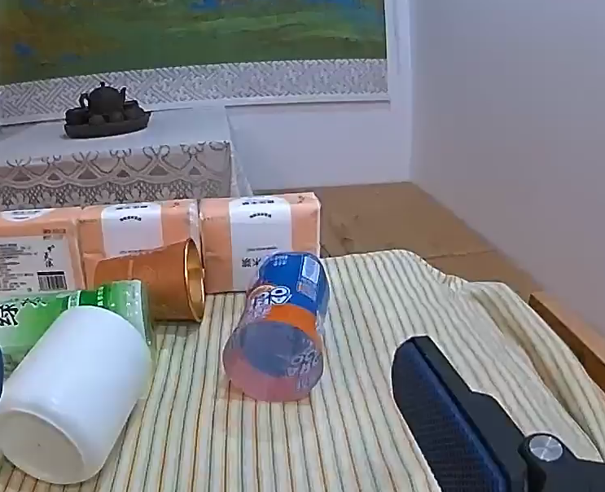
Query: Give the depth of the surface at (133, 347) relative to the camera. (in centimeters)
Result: about 29.7 cm
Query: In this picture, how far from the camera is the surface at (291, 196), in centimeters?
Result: about 47.9 cm
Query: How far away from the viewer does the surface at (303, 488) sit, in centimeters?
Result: about 26.4 cm
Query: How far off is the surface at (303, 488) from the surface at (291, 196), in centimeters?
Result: about 28.3 cm
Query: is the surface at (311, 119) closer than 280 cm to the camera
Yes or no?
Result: yes
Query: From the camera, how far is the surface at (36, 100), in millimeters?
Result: about 1606 mm
